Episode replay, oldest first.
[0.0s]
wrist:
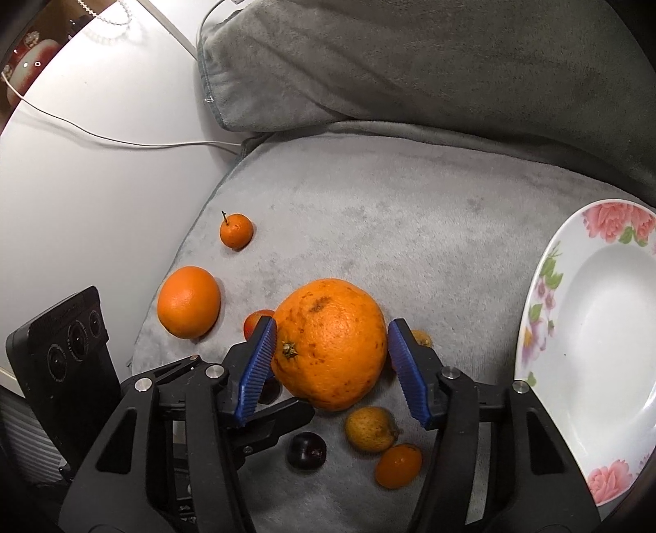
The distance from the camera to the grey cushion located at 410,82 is 0.160 metres.
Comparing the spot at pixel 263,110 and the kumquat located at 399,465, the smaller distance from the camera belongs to the kumquat located at 399,465.
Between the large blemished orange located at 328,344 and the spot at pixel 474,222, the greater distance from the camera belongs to the spot at pixel 474,222.
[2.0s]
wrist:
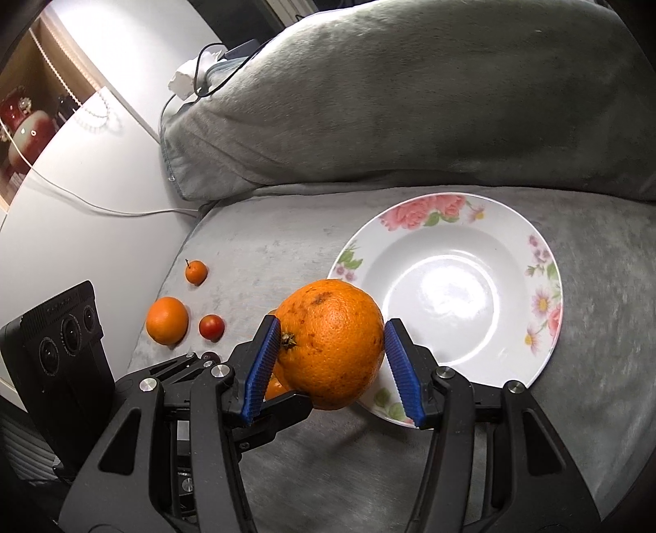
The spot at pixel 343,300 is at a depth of 0.122 metres.
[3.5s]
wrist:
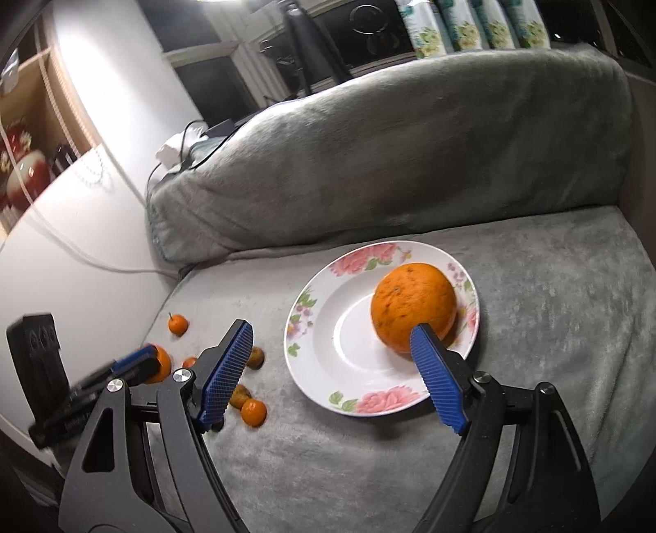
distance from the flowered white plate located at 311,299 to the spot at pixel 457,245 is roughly 0.174 metres
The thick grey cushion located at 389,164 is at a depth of 0.249 metres.
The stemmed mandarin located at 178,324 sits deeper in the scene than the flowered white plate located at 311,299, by 0.098 metres.
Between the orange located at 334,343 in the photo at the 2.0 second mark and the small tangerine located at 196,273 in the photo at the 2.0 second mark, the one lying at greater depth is the small tangerine.
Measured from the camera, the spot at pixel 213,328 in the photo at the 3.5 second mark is 0.347 metres away.
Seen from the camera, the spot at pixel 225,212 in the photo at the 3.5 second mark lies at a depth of 0.369 metres.
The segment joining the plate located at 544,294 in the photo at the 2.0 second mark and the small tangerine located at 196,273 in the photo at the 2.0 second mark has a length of 0.417 metres.
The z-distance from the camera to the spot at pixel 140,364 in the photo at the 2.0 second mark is 0.332 metres.
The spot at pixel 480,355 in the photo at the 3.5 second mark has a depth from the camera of 0.167 metres.
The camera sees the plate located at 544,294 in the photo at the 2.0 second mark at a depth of 0.121 metres.
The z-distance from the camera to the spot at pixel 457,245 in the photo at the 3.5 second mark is 0.262 metres.
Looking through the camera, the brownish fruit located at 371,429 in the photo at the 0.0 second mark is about 0.109 metres away.
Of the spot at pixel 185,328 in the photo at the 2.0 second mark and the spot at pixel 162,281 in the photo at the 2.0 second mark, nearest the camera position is the spot at pixel 185,328 in the photo at the 2.0 second mark.
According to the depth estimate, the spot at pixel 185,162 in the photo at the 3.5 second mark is 0.399 metres from the camera.
